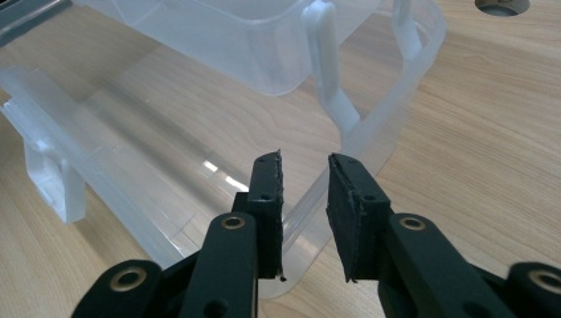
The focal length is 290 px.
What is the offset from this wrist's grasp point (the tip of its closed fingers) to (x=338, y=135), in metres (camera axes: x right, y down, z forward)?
(0.041, -0.029, 0.133)

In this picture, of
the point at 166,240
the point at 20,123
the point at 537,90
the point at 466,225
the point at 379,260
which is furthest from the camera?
the point at 537,90

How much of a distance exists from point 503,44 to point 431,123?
0.416ft

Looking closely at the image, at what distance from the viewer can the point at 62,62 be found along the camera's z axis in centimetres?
37.4

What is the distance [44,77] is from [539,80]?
53.5cm

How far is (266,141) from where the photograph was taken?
253 millimetres

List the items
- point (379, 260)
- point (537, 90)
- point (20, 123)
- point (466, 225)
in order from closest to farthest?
1. point (379, 260)
2. point (20, 123)
3. point (466, 225)
4. point (537, 90)

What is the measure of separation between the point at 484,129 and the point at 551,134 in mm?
44

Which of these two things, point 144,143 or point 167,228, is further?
point 144,143

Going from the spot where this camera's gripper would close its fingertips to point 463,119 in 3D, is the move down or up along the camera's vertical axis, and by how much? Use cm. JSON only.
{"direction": "up", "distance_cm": 4.1}

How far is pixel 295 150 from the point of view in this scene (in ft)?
0.797

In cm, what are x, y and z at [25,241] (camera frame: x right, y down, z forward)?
(-20.6, 6.7, 23.1)

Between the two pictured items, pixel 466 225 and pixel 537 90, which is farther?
pixel 537 90

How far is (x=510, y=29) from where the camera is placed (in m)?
0.283

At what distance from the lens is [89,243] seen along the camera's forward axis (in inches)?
8.78

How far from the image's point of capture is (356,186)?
83 millimetres

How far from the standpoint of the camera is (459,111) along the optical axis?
23.9 centimetres

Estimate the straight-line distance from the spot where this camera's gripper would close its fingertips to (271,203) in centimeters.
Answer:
3.8

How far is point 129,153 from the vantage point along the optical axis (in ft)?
0.884

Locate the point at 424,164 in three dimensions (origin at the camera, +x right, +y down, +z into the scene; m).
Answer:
(0.110, 0.004, 0.217)

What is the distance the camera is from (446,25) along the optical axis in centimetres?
30.0

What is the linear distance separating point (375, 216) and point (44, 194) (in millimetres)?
214

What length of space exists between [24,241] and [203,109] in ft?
0.604

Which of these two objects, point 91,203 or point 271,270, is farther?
point 91,203

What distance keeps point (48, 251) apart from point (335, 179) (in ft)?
0.809

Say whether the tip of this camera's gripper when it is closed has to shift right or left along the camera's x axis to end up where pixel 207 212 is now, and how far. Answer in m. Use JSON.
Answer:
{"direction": "left", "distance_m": 0.065}

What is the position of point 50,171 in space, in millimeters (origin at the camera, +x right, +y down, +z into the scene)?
(-156, 8, 194)
